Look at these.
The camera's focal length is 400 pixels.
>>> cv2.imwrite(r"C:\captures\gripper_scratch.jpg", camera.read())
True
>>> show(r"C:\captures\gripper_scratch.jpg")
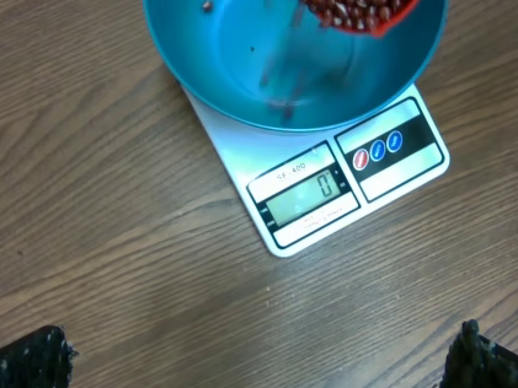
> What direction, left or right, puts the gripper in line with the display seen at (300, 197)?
right
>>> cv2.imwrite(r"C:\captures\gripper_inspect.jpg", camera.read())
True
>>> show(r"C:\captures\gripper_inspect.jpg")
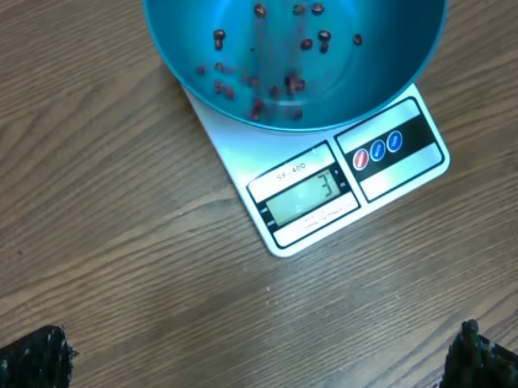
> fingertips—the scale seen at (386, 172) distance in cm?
22.7
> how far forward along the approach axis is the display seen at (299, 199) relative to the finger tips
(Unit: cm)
19.3
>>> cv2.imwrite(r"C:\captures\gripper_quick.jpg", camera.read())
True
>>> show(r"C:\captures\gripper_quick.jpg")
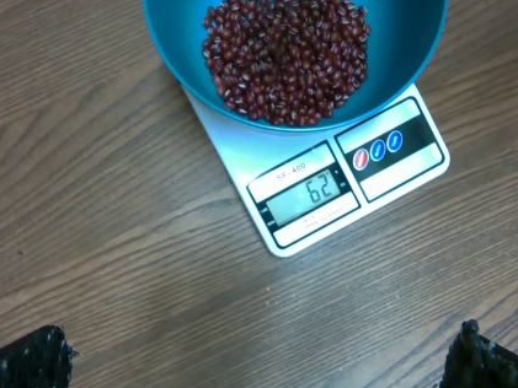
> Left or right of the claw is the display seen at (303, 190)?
right
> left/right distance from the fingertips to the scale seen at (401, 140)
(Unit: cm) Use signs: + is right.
+10.1
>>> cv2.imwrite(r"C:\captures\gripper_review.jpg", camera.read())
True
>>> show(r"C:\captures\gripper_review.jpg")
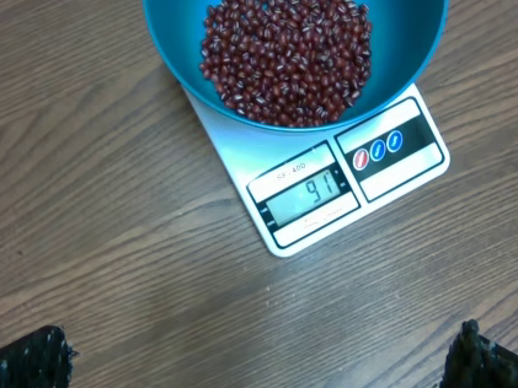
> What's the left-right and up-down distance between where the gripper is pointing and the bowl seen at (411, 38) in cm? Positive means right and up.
[+9.1, +5.9]
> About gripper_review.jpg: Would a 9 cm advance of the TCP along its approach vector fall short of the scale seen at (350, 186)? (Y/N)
Y
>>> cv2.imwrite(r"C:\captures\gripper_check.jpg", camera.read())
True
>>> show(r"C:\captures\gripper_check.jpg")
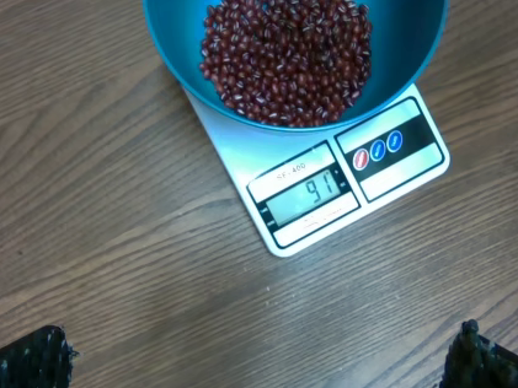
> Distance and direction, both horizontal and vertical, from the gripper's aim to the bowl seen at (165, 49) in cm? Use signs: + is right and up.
[-5.4, +5.5]
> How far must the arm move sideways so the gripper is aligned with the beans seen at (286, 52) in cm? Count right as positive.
+1.4
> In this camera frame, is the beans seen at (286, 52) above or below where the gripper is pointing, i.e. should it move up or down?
up
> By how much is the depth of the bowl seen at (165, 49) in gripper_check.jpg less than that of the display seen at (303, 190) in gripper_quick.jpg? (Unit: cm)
7.2
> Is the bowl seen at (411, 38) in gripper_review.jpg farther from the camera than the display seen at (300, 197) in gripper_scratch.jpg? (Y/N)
N
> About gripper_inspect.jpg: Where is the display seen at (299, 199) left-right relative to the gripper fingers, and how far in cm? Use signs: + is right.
+2.5
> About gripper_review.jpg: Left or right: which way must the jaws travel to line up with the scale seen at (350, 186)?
right
